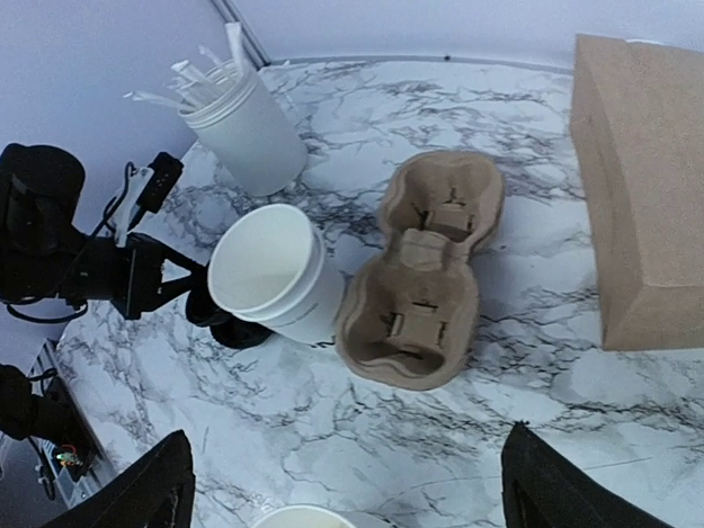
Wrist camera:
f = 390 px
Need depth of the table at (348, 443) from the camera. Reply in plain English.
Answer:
Seen from the camera, the table at (348, 443) lies at a depth of 30.1 cm.
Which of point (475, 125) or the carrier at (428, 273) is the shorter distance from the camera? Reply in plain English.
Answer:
In the depth comparison of point (475, 125) and the carrier at (428, 273), the closer one is the carrier at (428, 273).
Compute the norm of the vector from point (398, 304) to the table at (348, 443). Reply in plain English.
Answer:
The straight-line distance between point (398, 304) and the table at (348, 443) is 12.6 cm.
